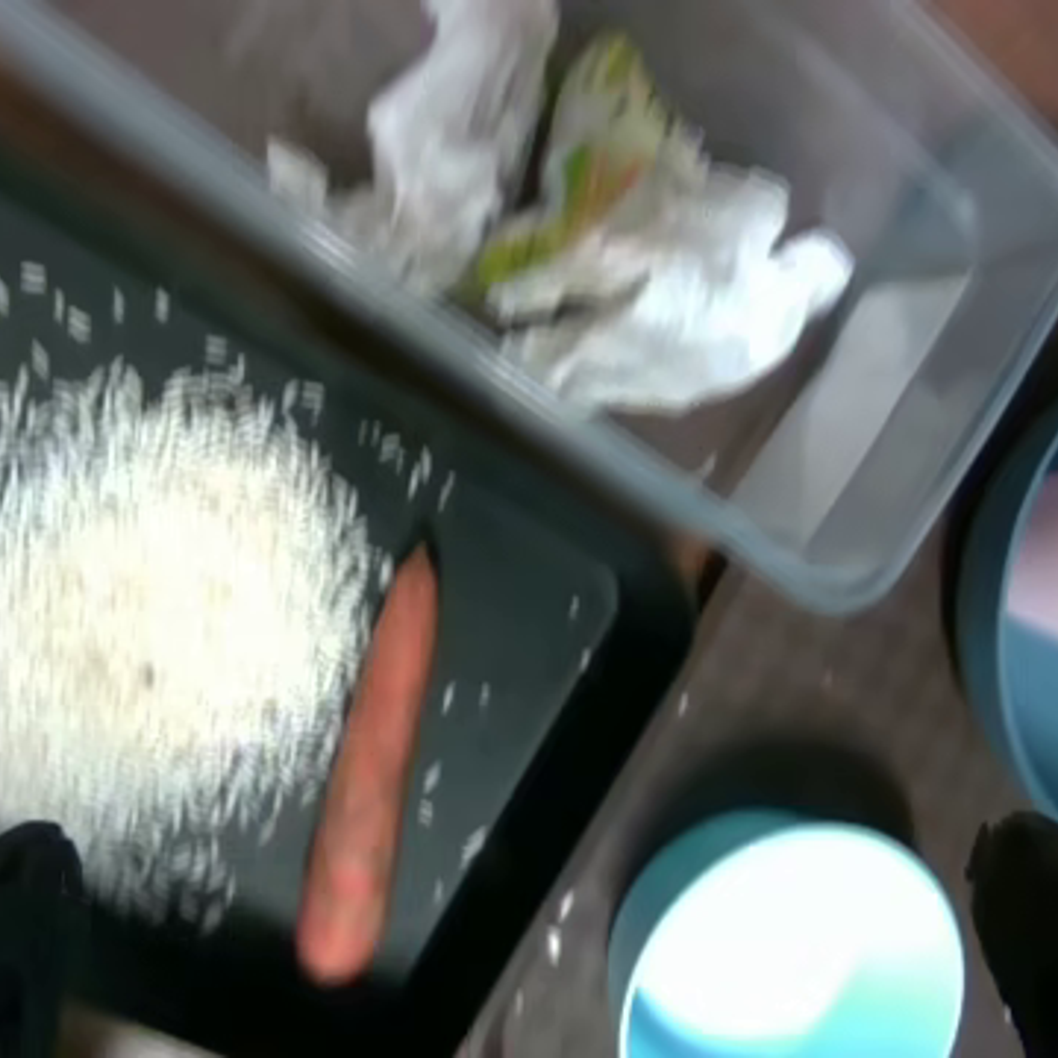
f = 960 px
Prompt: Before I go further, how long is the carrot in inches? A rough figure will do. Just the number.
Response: 5

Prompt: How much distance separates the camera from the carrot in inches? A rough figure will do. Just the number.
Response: 11

